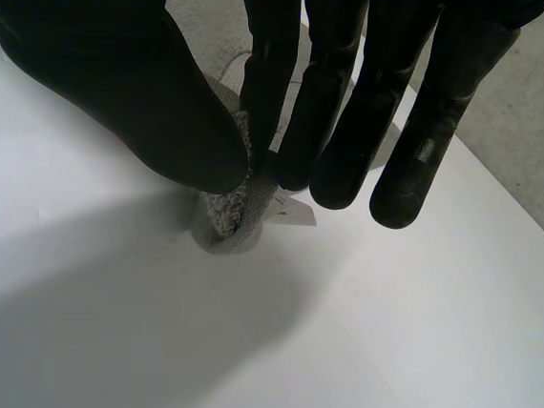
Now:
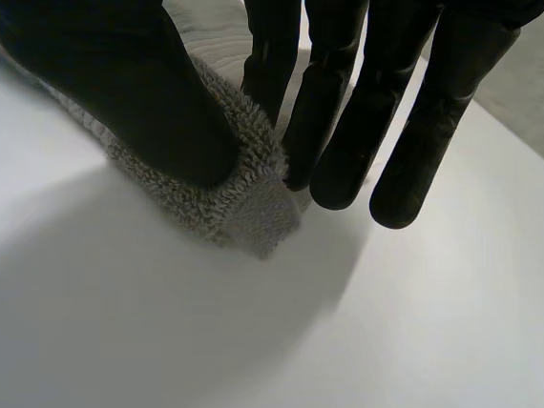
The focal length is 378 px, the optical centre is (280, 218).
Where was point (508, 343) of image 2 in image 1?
out of view
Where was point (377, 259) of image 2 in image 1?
[460, 400]
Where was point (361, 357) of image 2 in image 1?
out of view
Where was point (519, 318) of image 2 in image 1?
out of view
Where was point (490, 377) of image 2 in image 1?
out of view
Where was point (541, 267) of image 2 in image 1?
out of view
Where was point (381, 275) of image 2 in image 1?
out of view
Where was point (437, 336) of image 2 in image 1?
out of view
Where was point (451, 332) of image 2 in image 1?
out of view
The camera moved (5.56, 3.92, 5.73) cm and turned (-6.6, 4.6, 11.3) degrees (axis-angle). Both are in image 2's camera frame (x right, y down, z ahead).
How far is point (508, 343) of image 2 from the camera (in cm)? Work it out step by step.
In image 1: out of view, so can't triangulate
Depth by eye: about 18.3 cm
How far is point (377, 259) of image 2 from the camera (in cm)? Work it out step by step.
In image 1: (460, 400)
Lens distortion: small
Corrected for the turn = (460, 400) rotated by (6.6, -4.6, -11.3) degrees = (443, 312)
Disparity in x = 443 - 377 = 66 px
Pixels from centre = 443 - 280 = 163 px
Depth = (focal length * move right - pixels from centre * move ahead) / disparity = (378 * 5.56 - 163 * 5.73) / 66 = (2101.68 - 933.99) / 66 = 1167.69 / 66 = 17.7 cm
